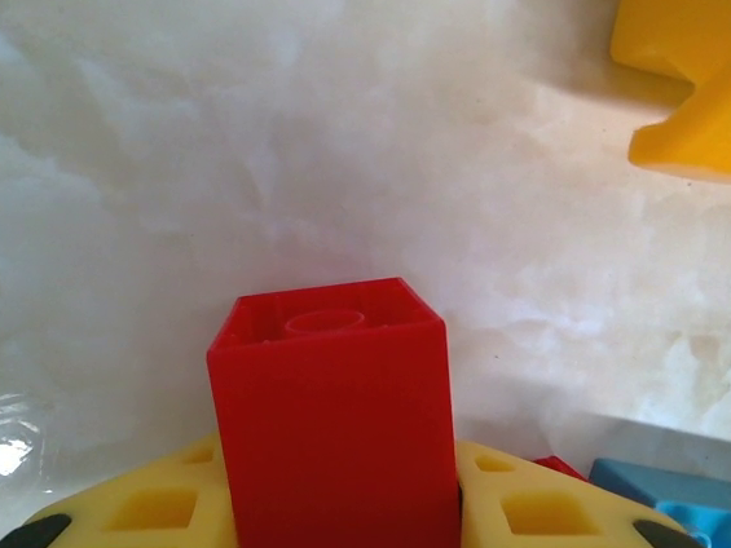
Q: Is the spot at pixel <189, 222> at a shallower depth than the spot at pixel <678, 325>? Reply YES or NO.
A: YES
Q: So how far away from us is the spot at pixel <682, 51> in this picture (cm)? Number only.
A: 9.7
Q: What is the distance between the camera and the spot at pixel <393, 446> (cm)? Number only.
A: 6.6
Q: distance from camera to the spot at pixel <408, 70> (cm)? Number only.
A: 10.0
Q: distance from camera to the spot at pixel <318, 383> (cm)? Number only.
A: 6.3
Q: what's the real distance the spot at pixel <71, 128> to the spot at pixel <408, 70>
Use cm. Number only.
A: 6.2
